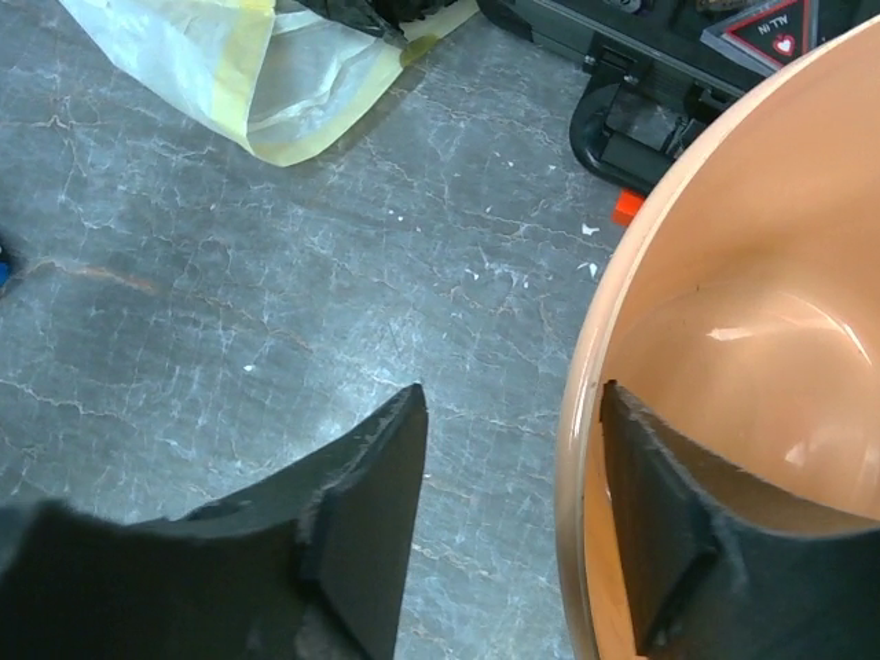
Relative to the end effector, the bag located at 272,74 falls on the left.
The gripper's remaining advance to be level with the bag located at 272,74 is 11.0 in.
